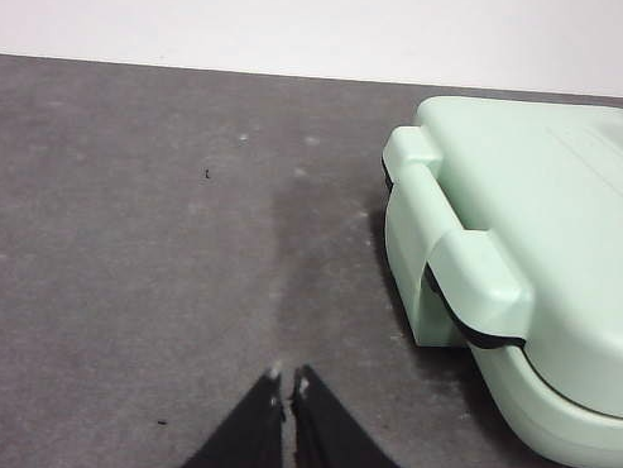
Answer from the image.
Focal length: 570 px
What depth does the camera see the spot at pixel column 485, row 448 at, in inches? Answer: 10.2 in
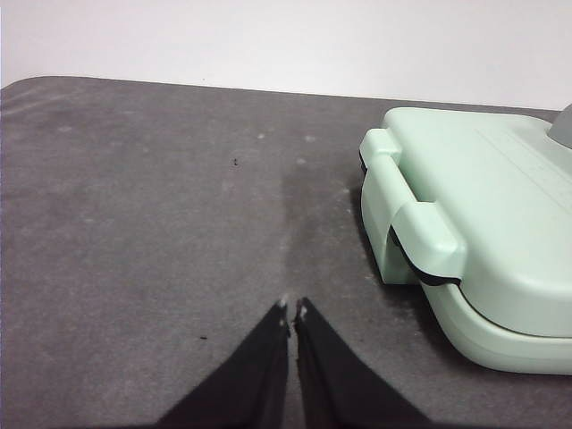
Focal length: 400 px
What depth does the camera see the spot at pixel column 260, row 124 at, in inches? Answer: 22.0 in
